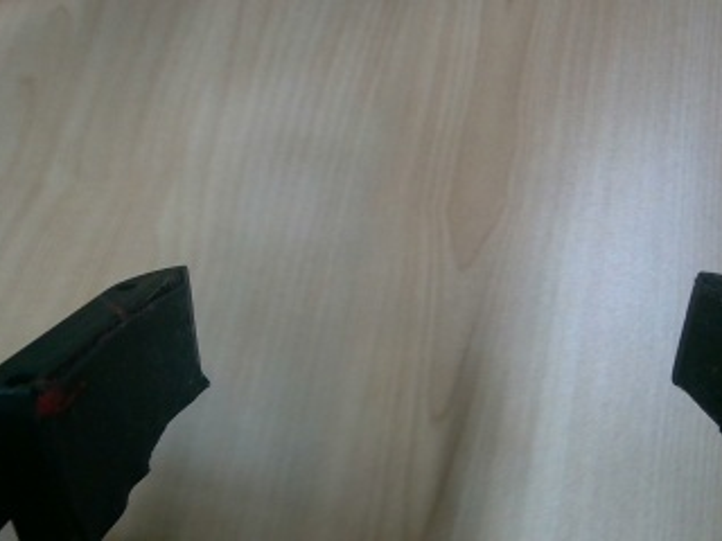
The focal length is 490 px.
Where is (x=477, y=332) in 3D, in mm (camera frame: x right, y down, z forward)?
(44, 23, 183)

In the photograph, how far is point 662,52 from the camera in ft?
0.659

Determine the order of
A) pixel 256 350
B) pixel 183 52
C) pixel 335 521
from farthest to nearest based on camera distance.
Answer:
pixel 183 52, pixel 256 350, pixel 335 521

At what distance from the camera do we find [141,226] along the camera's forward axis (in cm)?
21.7

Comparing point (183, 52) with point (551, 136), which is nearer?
point (551, 136)

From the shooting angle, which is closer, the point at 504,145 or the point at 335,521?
the point at 335,521

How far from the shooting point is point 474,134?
204mm

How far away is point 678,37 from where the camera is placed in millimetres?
202

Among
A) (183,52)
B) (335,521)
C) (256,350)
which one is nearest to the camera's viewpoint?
(335,521)

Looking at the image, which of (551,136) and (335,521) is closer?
(335,521)

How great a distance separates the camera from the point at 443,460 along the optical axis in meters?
0.173

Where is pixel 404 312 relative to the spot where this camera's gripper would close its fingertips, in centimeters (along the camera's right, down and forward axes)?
(0.1, 0.9, 7.7)

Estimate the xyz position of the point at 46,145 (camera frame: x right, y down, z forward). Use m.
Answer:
(-0.147, -0.058, 0.236)

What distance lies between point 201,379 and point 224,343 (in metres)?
0.107

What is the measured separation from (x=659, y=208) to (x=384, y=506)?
154 mm

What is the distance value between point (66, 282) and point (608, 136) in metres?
0.236

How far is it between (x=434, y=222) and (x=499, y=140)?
45mm

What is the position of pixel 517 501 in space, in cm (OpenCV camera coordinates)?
(5.4, 8.0, 16.6)

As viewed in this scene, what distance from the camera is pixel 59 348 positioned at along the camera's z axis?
0.064 metres

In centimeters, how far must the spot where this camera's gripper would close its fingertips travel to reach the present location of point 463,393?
7.8

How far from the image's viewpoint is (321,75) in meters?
0.223

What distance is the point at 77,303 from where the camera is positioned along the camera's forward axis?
212 millimetres

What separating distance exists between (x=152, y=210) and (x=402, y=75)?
0.125 meters

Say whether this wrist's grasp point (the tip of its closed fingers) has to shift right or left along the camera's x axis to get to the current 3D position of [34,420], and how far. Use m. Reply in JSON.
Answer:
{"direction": "left", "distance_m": 0.053}

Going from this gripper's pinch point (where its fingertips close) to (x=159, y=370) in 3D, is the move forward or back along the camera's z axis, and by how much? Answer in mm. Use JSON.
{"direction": "back", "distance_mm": 34}

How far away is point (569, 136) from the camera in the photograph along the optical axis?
0.198 metres
